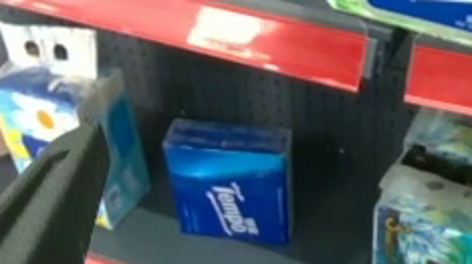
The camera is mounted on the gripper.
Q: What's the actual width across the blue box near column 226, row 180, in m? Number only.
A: 0.155
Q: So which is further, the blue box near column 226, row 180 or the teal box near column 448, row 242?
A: blue box
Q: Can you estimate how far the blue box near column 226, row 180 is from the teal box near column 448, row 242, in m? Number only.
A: 0.299
